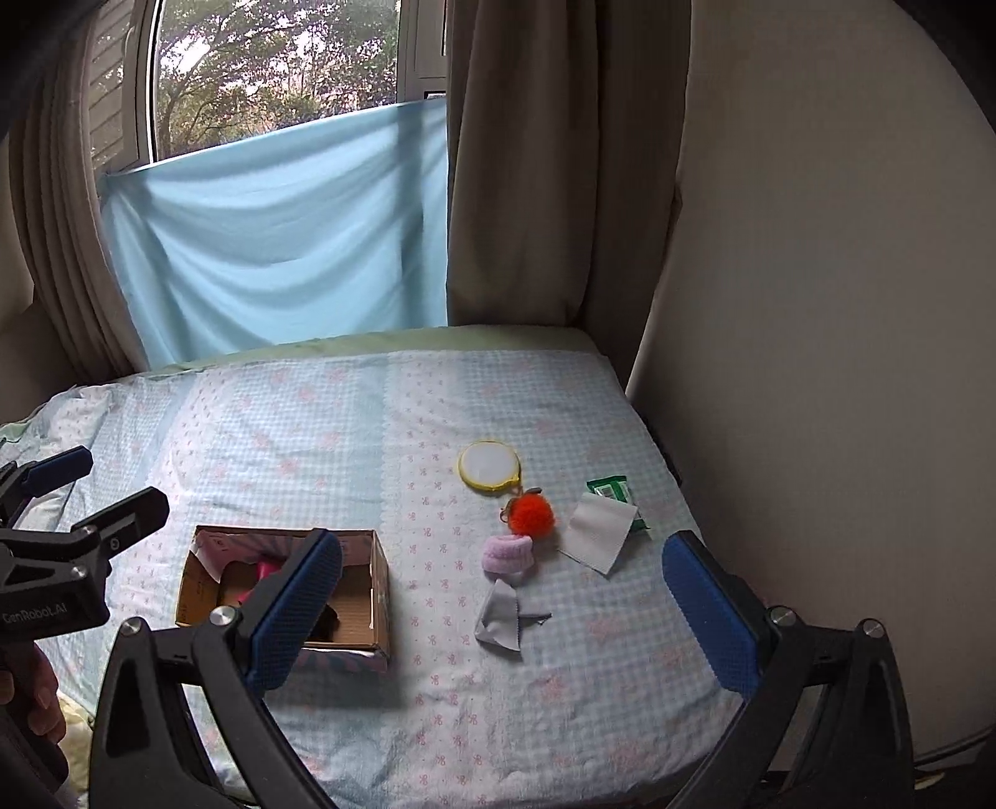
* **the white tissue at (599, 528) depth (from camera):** 57.6 centimeters
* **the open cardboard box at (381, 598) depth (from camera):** 45.1 centimeters
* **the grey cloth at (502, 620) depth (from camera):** 48.3 centimeters
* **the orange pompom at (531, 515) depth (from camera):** 55.8 centimeters
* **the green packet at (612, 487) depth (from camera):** 63.0 centimeters
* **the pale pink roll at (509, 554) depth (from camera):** 52.7 centimeters
